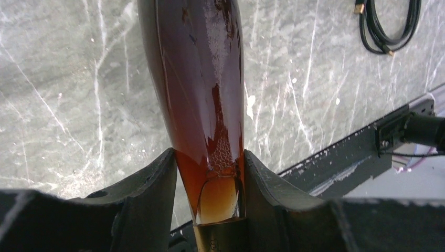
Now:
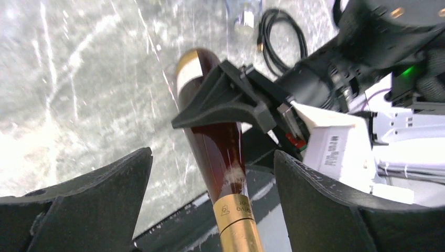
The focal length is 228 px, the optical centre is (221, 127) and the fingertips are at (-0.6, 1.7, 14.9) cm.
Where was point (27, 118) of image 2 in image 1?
[73, 87]
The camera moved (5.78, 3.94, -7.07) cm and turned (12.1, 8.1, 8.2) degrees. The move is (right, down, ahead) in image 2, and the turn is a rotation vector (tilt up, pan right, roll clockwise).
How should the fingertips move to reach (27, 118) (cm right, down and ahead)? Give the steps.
In image 1: (73, 87)
Lens distortion: small
Without the rotation = (73, 87) rotated by (-12.1, -8.1, -8.2) degrees = (22, 160)
Disparity in y = 160 - 118 = 42 px
Pixels from centre = 160 - 127 = 33 px
Depth = (focal length * move down - pixels from centre * move ahead) / disparity = (228 * 3.94 - 33 * (-7.07)) / 42 = (898.32 - (-233.31)) / 42 = 1131.63 / 42 = 26.9 cm
Right of the camera ~ -23.4 cm
Down from the camera ~ -1.0 cm
From the fingertips = (right, down, depth) - fingertips = (-23.4, -1.0, 26.9) - (-0.6, 1.7, 14.9) = (-22.8, -2.7, 12.0) cm
Between the fingers? no
